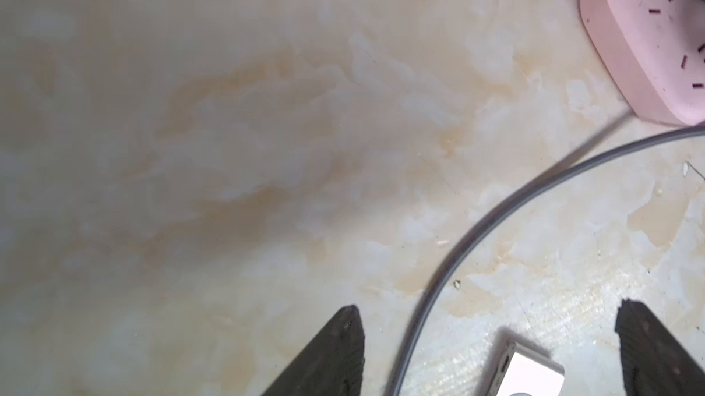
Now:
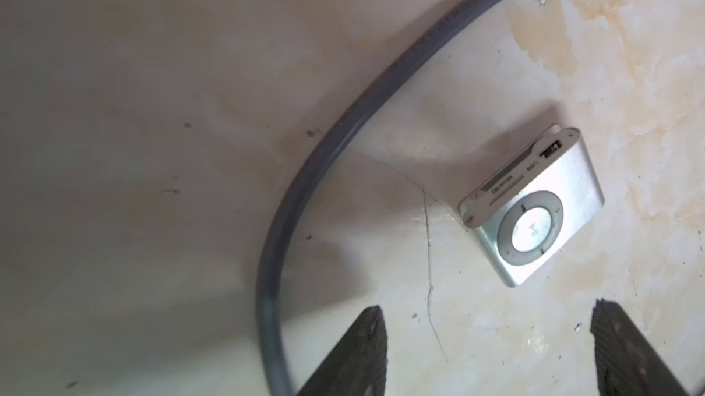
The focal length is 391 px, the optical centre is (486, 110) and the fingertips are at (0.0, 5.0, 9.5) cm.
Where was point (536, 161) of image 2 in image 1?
[499, 376]
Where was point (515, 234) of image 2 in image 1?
out of view
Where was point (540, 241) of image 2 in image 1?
out of view
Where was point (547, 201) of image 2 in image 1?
out of view
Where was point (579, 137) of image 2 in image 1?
[515, 350]
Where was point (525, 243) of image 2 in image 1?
out of view
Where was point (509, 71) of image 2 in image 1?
[461, 333]
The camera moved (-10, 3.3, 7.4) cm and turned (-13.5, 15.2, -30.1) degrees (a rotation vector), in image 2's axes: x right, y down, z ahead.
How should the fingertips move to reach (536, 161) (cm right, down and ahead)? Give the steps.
In image 1: (499, 376)
Lens distortion: small
Without the rotation = (499, 376) rotated by (13.5, -15.2, 30.1) degrees = (295, 221)
Parallax in x = 295 − 536 = -241 px
Pixels from centre = 295 − 486 = -191 px
Depth = (focal length × move right − pixels from centre × move ahead) / parallax = (391 × (-10) − (-191) × 7.4) / (-241) = (-3910 − (-1413.4)) / (-241) = -2496.6 / (-241) = 10.4 cm
Right of the camera = (x − centre x) × depth / focal length = (536 − 486) × 10.4 / 391 = 1.3 cm
Down from the camera = (y − centre y) × depth / focal length = (161 − 110) × 10.4 / 391 = 1.4 cm
From the fingertips = (right, down, depth) − fingertips = (1.3, 1.4, 10.4) − (0.0, 5.0, 9.5) = (1.3, -3.6, 0.9) cm
Between the fingers? no
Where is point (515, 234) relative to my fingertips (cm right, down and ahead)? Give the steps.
In image 1: out of view, so can't triangulate
Estimated depth ≈ 10.9 cm
Right of the camera ≈ 0.8 cm
Down from the camera ≈ 3.2 cm
From the fingertips = (right, down, depth) − fingertips = (0.8, 3.2, 10.9) − (0.0, 5.0, 9.5) = (0.8, -1.8, 1.4) cm
Between the fingers? no
